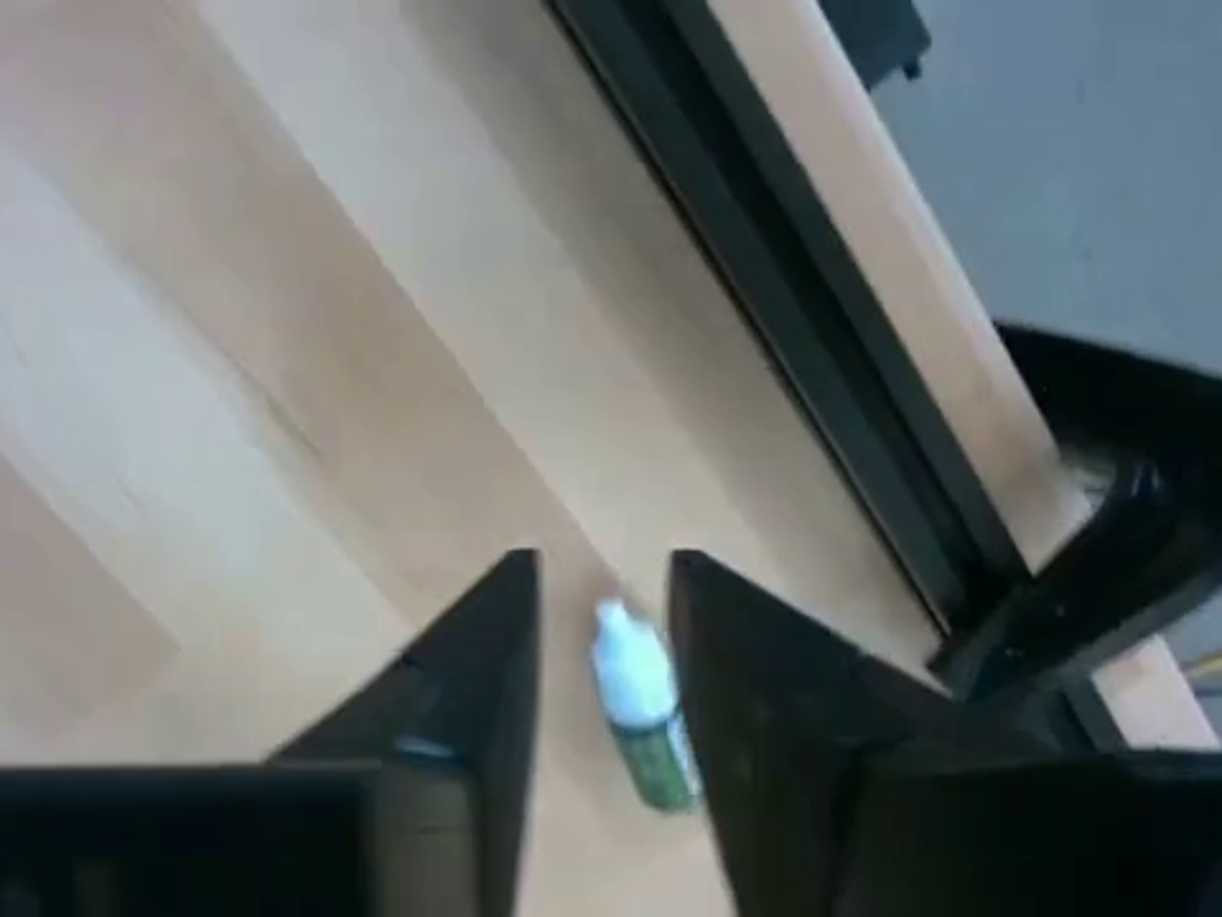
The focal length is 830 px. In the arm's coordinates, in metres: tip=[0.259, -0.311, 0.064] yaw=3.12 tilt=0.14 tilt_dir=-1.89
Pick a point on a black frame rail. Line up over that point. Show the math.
Black frame rail: at (826, 334)
Going straight down, the gripper lands at: (578, 471)
Error right in the image ~ 0.045 m
Error up in the image ~ 0.031 m
Image right, in the arm's axes = (cos(yaw), sin(yaw)) = (cos(3.12), sin(3.12)) = (-1.000, 0.022)
Image up, in the arm's axes = (-sin(yaw), cos(yaw)) = (-0.022, -1.000)
Move = error right * image right + error up * image up = 0.045 * (-1.000, 0.022) + 0.031 * (-0.022, -1.000) = (-0.046, -0.030) m
Target = tip + move = (0.259, -0.311) + (-0.046, -0.030) = (0.213, -0.341) m
Length of the move = sqrt((-0.046)**2 + (-0.030)**2) = 0.055 m
Already lined up (within 0.02 m)? 0.055 >= 0.02, so no
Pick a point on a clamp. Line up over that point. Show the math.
Clamp: at (1144, 513)
Going straight down, the gripper lands at: (578, 471)
Error right in the image ~ 0.109 m
Error up in the image ~ -0.003 m
Image right, in the arm's axes = (cos(yaw), sin(yaw)) = (cos(3.12), sin(3.12)) = (-1.000, 0.022)
Image up, in the arm's axes = (-sin(yaw), cos(yaw)) = (-0.022, -1.000)
Move = error right * image right + error up * image up = 0.109 * (-1.000, 0.022) + (-0.003) * (-0.022, -1.000) = (-0.109, 0.005) m
Target = tip + move = (0.259, -0.311) + (-0.109, 0.005) = (0.150, -0.306) m
Length of the move = sqrt((-0.109)**2 + 0.005**2) = 0.109 m
Already lined up (within 0.02 m)? 0.109 >= 0.02, so no
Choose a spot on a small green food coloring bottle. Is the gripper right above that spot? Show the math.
Small green food coloring bottle: at (645, 714)
Going straight down, the gripper lands at: (578, 471)
Error right in the image ~ 0.017 m
Error up in the image ~ -0.057 m
Image right, in the arm's axes = (cos(yaw), sin(yaw)) = (cos(3.12), sin(3.12)) = (-1.000, 0.022)
Image up, in the arm's axes = (-sin(yaw), cos(yaw)) = (-0.022, -1.000)
Move = error right * image right + error up * image up = 0.017 * (-1.000, 0.022) + (-0.057) * (-0.022, -1.000) = (-0.016, 0.057) m
Target = tip + move = (0.259, -0.311) + (-0.016, 0.057) = (0.243, -0.254) m
Length of the move = sqrt((-0.016)**2 + 0.057**2) = 0.059 m
Lined up (within 0.02 m)? 0.059 >= 0.02, so no
